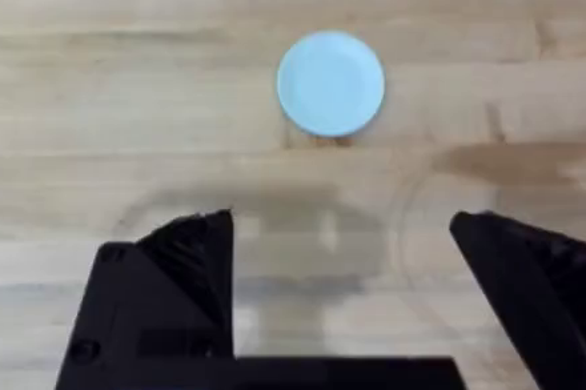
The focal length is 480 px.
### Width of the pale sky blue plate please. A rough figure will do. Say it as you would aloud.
four inches

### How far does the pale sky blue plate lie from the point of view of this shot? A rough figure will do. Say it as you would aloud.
twenty-one inches

